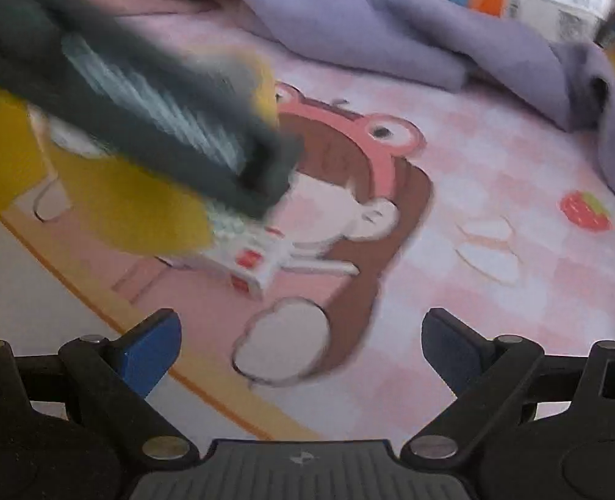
> Quick one: depth of the white packet seen at (254, 253) in millimeters? Tell me briefly.
Depth: 201mm.
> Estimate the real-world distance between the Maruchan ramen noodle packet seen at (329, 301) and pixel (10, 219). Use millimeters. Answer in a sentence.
I don't see the Maruchan ramen noodle packet anywhere in the frame.
